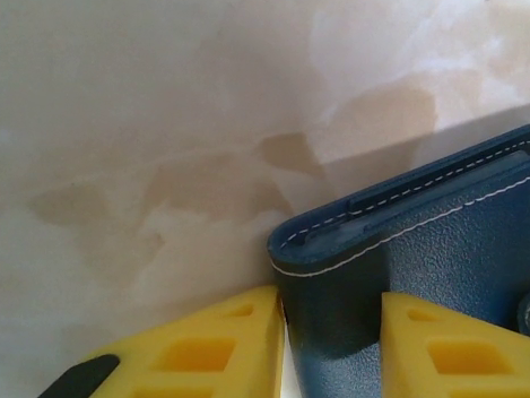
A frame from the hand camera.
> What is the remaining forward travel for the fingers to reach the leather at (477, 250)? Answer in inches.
0.4in
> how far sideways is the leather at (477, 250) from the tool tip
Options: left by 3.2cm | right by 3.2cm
right by 3.2cm
